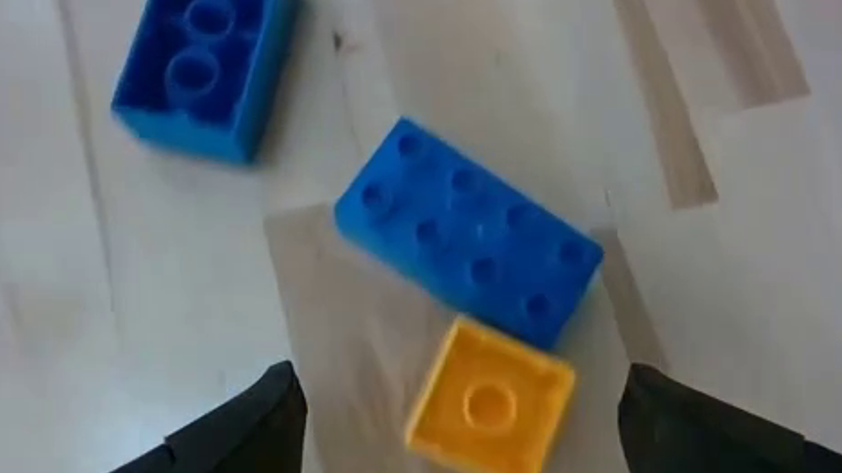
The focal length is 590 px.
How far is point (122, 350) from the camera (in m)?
0.155
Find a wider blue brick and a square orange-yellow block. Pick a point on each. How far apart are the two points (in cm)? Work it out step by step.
Wider blue brick: pixel (446, 223), depth ≈ 14.7 cm
Square orange-yellow block: pixel (498, 386), depth ≈ 14.1 cm
Difference in the image plane ≈ 4.2 cm
Depth difference = 14.7 − 14.1 = 0.6 cm
Distance = √(difference in the image plane² + depth difference²) = √(4.2² + 0.6²) = 4.2 cm
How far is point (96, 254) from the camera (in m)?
0.159
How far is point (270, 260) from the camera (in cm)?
16.3
